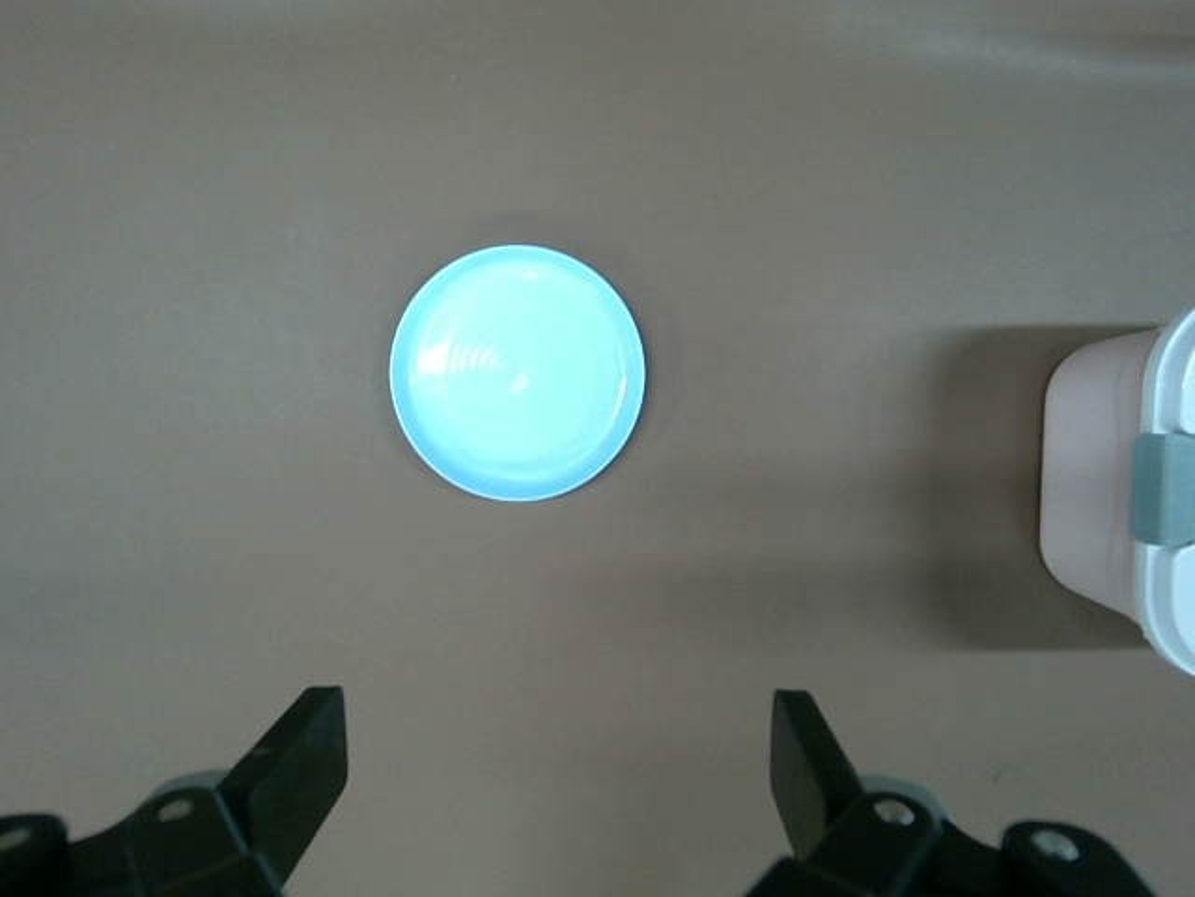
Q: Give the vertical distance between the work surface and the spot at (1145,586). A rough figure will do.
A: approximately 148 mm
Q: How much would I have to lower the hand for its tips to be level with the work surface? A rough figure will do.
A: approximately 391 mm
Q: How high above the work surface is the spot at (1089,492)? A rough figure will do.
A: approximately 75 mm
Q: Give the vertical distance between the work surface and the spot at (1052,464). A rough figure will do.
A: approximately 27 mm
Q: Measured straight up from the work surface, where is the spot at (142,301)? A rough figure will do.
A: approximately 0 mm
